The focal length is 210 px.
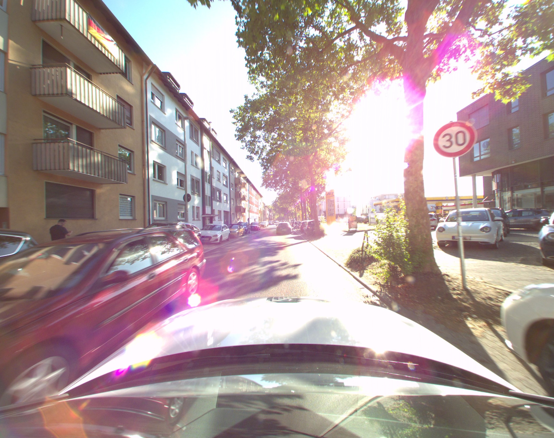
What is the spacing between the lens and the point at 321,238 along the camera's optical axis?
16.0 metres

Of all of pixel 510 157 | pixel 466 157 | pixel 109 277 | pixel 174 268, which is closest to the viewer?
pixel 109 277

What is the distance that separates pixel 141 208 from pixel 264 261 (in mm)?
10454

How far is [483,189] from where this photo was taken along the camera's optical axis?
28408 mm

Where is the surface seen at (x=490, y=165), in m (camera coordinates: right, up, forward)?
(20.36, 4.97, 20.15)

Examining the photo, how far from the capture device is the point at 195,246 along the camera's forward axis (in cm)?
461

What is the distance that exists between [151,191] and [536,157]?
97.3 ft

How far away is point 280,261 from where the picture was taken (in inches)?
307

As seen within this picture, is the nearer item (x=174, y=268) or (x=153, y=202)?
(x=174, y=268)

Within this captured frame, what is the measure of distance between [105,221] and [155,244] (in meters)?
9.86

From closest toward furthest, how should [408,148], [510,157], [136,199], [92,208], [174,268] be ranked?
[174,268] → [408,148] → [92,208] → [136,199] → [510,157]

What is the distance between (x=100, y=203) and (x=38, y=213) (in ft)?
8.88

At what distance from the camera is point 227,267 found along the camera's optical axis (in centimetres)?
702

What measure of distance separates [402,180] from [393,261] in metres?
1.81

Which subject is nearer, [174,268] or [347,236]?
[174,268]

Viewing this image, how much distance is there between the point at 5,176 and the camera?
6980 mm

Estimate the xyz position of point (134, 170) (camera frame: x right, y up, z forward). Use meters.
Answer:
(-9.19, 2.89, 13.02)

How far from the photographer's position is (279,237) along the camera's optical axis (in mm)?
19199

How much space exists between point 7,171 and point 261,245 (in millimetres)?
10551

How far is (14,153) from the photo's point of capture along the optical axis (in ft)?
23.6

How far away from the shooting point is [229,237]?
1812cm

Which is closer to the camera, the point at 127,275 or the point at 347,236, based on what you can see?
the point at 127,275

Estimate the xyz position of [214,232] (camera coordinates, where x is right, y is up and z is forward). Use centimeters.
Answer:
(-478, -103, 1492)
